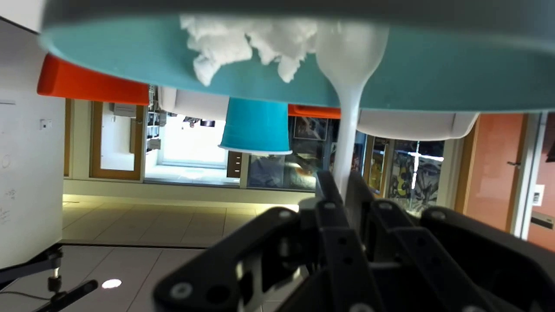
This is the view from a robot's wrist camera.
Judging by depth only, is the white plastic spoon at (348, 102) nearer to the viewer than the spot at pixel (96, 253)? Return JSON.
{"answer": true}
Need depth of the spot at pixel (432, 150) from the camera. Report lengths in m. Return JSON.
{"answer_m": 4.421}
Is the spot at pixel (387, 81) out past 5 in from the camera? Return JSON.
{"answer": true}
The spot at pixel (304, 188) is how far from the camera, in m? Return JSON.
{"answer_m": 6.541}
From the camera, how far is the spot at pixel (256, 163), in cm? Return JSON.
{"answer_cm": 637.6}
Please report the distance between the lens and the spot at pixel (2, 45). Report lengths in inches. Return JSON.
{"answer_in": 117.6}
